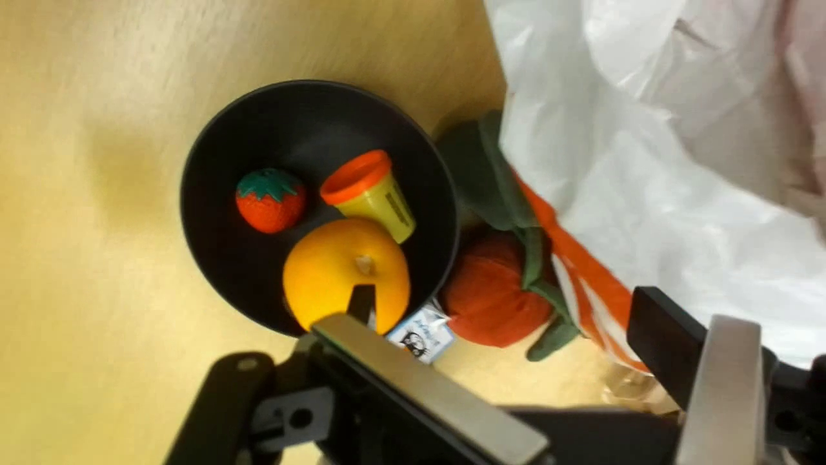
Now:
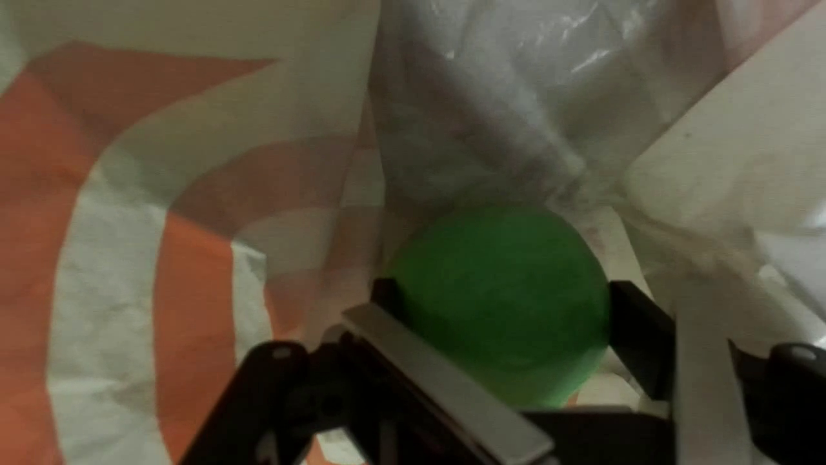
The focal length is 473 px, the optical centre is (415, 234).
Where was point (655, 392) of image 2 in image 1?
on the gripper
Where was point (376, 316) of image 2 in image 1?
on the gripper
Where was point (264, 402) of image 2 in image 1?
on the gripper
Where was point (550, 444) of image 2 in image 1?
on the gripper
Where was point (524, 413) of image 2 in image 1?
on the gripper
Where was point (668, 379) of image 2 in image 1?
on the gripper
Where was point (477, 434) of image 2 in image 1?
on the gripper
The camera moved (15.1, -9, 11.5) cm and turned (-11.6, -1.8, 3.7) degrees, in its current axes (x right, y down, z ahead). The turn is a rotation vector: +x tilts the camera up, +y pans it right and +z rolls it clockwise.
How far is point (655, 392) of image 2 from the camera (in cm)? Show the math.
Same point in image 1: it moves with the camera, so can't triangulate
Depth by eye ≈ 13.5 cm
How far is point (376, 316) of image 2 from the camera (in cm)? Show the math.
Same point in image 1: it moves with the camera, so can't triangulate
Depth by eye ≈ 12.4 cm
